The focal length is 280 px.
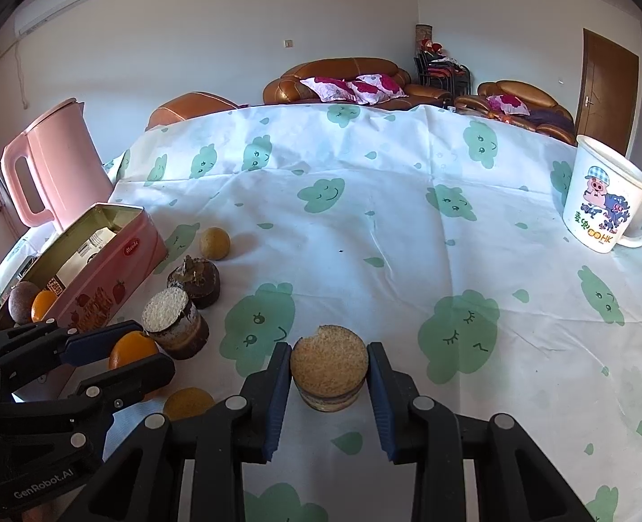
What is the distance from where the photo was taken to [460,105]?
8.525 feet

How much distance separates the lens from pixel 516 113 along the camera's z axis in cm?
220.3

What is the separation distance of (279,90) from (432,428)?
2697mm

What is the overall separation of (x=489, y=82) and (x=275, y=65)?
2.80 meters

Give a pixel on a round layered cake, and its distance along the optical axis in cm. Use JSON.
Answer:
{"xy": [328, 372], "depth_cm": 10.4}

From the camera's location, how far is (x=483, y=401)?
0.10m

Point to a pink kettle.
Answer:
(54, 163)

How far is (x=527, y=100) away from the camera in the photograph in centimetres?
223.7

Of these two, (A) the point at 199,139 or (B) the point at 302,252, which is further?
(A) the point at 199,139

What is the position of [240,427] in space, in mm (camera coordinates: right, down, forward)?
(-24, 49, 68)

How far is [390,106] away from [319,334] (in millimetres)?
2729

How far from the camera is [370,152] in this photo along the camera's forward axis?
307mm

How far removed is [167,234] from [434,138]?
1.024 feet

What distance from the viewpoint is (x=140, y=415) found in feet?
0.38

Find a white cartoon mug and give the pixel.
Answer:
(605, 199)

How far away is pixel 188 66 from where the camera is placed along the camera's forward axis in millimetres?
1734

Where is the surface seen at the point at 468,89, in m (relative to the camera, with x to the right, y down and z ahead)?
(2.103, -2.541, 3.013)

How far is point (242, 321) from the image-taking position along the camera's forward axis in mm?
162

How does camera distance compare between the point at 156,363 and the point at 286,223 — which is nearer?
the point at 156,363

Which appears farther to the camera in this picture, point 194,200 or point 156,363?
point 194,200
